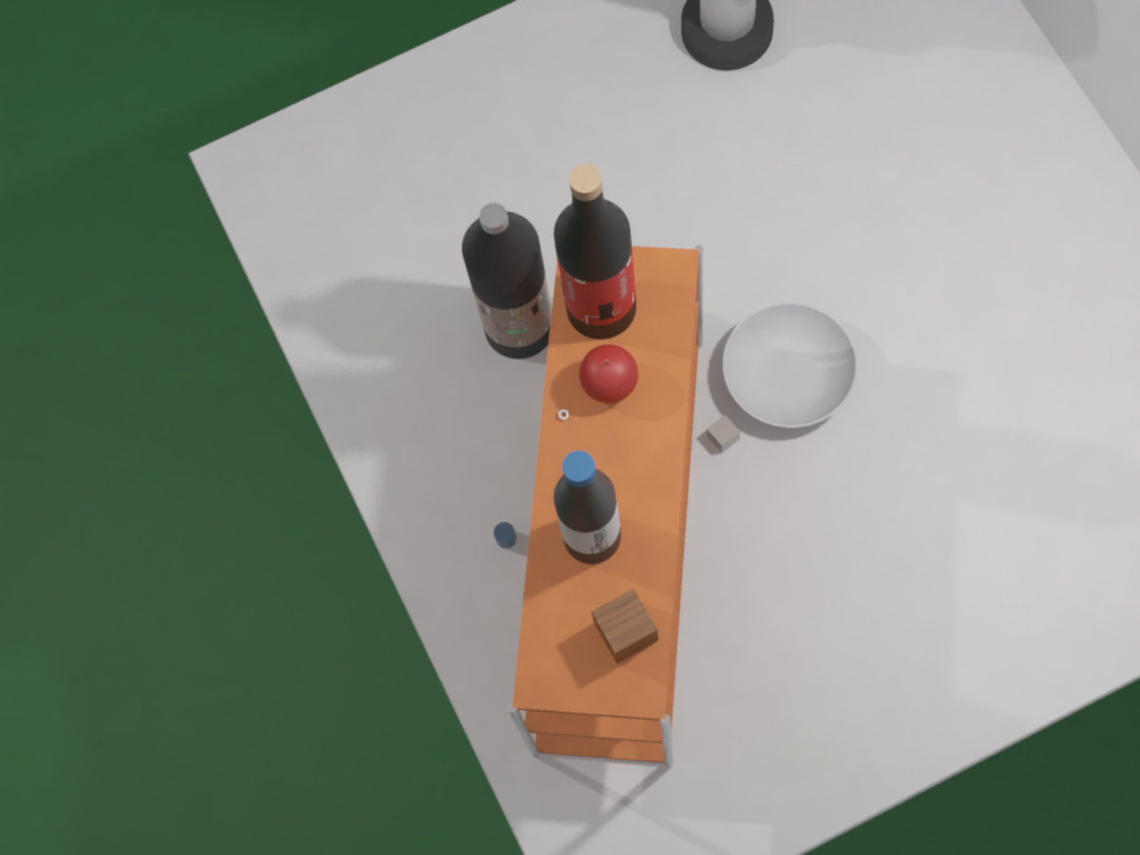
The estimated depth of the cube seen at (723,433) from the camera is 217 centimeters.
The bottle seen at (508,281) is at a depth of 204 centimeters.
Looking through the camera, the spot at (698,294) is about 209 centimeters away.
When the spot at (603,732) and the spot at (693,4) are compared by camera distance, the farther is the spot at (693,4).
The distance between the lens and the spot at (728,342) is 220 centimeters.
From where the picture was taken, the cylinder seen at (504,535) is about 215 centimeters away.
A straight line from the cube seen at (723,433) to the cylinder seen at (504,535) would be 29 centimeters long.
